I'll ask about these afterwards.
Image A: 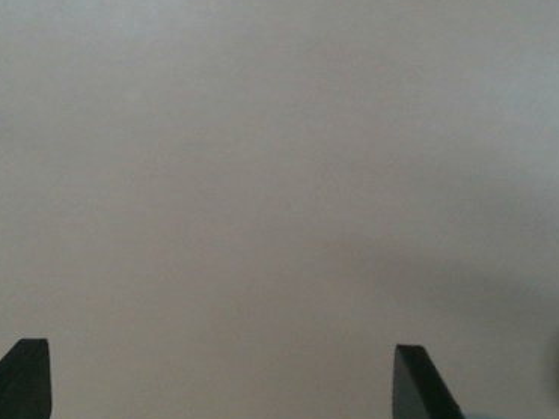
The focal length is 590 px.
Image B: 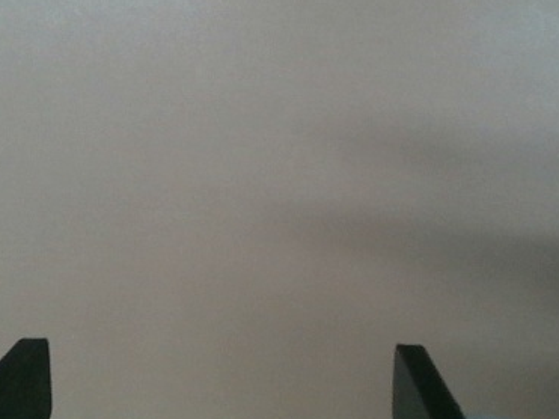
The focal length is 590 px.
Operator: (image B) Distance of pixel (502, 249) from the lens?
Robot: 60.9 centimetres
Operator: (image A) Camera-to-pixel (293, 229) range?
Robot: 56.8 centimetres
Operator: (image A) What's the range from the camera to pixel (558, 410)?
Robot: 60.1 centimetres
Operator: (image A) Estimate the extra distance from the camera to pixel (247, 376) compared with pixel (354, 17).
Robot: 8.5 centimetres
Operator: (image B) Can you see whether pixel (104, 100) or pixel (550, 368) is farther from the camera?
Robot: Pixel (550, 368)
